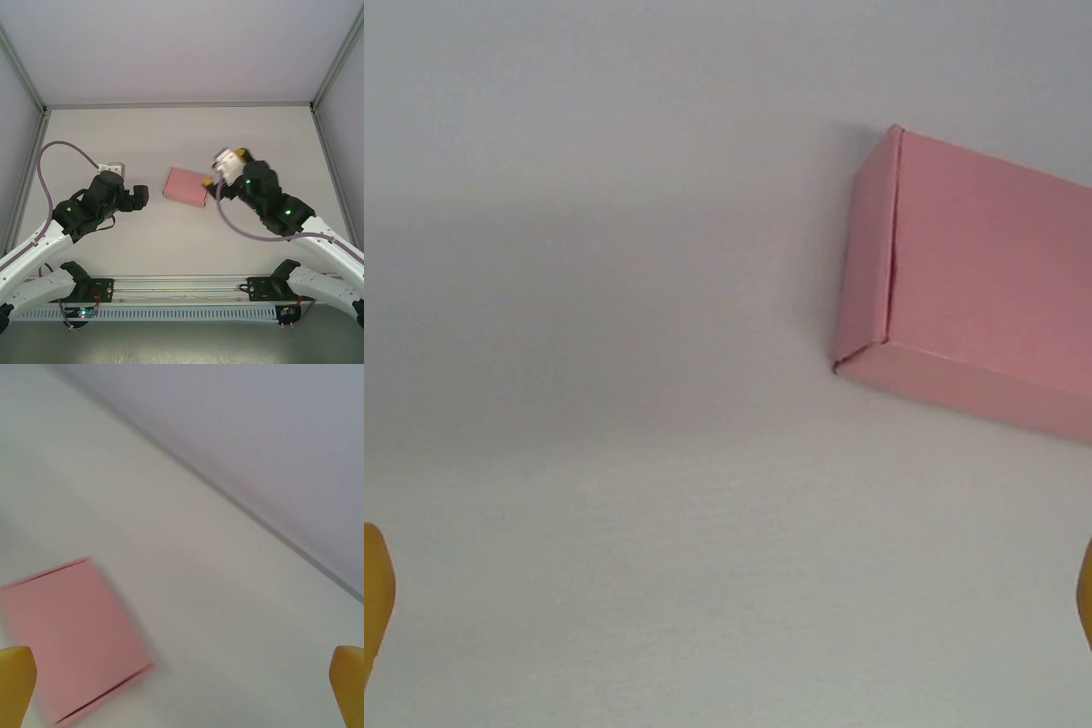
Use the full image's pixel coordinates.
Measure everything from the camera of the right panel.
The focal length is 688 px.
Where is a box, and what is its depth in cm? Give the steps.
Position in the image: (1017, 293)
Endpoints: (1000, 419), (1062, 179)
Apparent span = √((1062 − 1000)² + (419 − 179)²) = 248 px
True span ≈ 10.6 cm
Distance = focal length × true span / apparent span = 688 × 10.6 / 248 = 29.4 cm
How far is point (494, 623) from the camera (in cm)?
22.9
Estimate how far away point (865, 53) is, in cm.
35.2
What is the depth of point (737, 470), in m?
0.27
